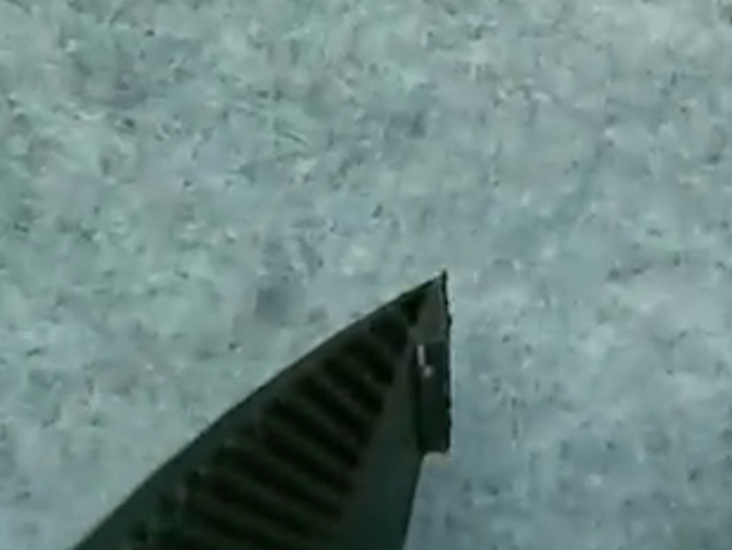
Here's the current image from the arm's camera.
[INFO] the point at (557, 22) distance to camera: 128 mm
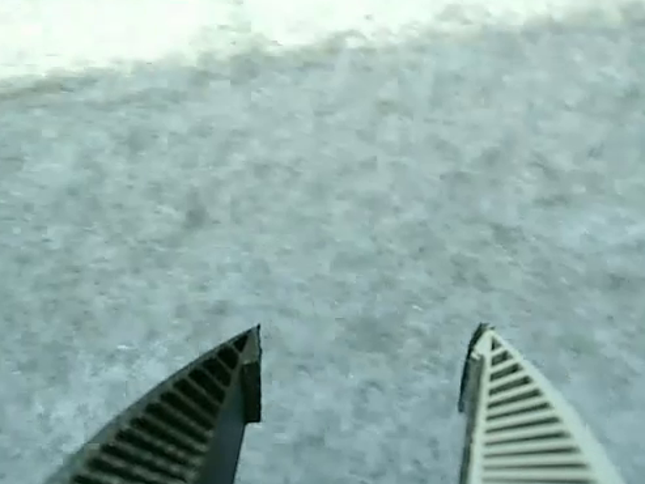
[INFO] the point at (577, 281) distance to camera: 151 mm
